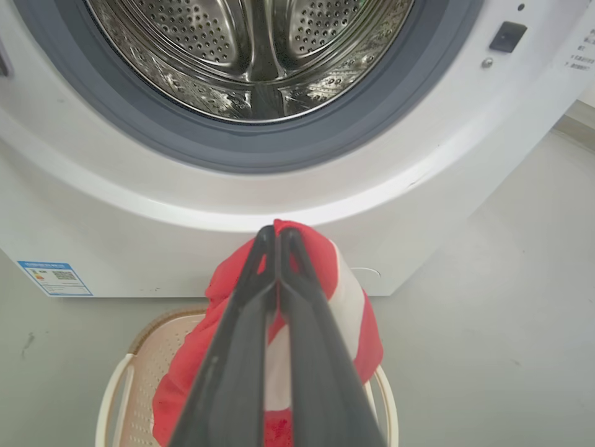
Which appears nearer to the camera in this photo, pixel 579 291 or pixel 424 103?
pixel 424 103

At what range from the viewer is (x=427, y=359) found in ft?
1.86

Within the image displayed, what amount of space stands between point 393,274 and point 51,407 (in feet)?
1.82

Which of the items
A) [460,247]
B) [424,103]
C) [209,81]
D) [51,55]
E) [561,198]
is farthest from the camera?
[561,198]

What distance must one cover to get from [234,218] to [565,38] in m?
0.36

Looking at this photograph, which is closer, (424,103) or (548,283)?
(424,103)

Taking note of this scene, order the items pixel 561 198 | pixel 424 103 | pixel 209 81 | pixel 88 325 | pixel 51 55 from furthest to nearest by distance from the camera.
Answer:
1. pixel 561 198
2. pixel 88 325
3. pixel 209 81
4. pixel 424 103
5. pixel 51 55

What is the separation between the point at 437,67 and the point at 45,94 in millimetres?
338

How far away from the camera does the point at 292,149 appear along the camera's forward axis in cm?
32.2

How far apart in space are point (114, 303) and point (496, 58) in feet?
2.04

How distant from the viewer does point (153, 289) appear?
48.7 centimetres

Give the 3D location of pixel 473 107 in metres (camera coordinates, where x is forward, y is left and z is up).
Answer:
(0.299, -0.171, 0.112)

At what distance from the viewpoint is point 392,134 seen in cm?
32.0

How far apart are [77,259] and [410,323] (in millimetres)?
573

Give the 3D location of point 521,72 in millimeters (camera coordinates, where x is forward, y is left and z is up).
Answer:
(268, -197, 133)

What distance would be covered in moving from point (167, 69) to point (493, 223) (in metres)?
0.85

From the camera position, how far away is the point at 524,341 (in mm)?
622

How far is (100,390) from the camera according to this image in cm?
44.2

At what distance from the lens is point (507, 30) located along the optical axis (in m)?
0.24

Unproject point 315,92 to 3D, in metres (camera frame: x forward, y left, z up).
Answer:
(0.366, -0.021, 0.157)

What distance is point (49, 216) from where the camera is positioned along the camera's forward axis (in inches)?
12.98

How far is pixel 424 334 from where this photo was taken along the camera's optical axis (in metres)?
0.59

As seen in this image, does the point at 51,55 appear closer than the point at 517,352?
Yes
